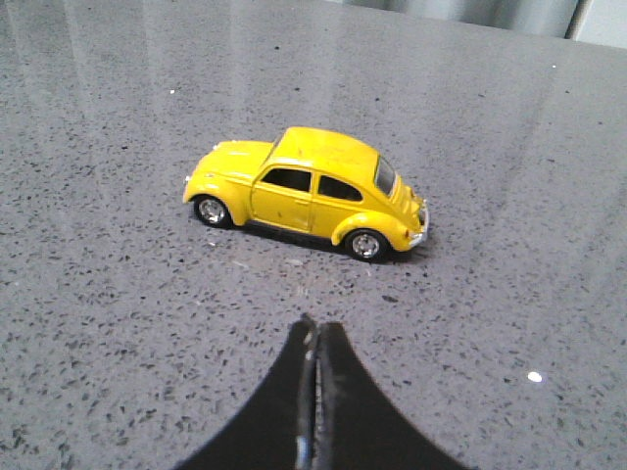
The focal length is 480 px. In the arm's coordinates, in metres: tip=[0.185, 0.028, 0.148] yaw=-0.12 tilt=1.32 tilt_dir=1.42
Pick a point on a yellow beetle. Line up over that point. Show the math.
Yellow beetle: at (320, 183)
Spot straight below the gripper: (307, 447)
Error right in the image ~ 0.003 m
Error up in the image ~ 0.093 m
Image right, in the arm's axes = (cos(yaw), sin(yaw)) = (cos(-0.12), sin(-0.12)) = (0.993, -0.120)
Image up, in the arm's axes = (-sin(yaw), cos(yaw)) = (0.120, 0.993)
Move = error right * image right + error up * image up = 0.003 * (0.993, -0.120) + 0.093 * (0.120, 0.993) = (0.014, 0.092) m
Goal = tip + move = (0.185, 0.028) + (0.014, 0.092) = (0.199, 0.120) m
Length of the move = sqrt(0.014**2 + 0.092**2) = 0.093 m
Lined up before moving (within 0.02 m)? 0.093 >= 0.02, so no
